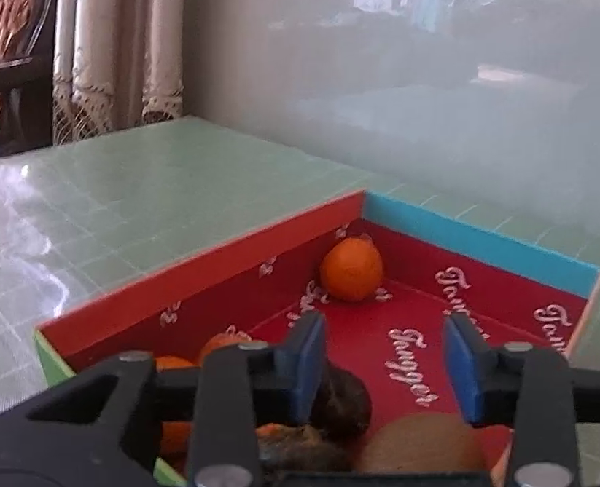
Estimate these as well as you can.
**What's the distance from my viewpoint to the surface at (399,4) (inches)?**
20.5 inches

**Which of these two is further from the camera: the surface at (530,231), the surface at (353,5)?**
the surface at (353,5)

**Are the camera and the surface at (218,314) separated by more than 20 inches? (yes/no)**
no

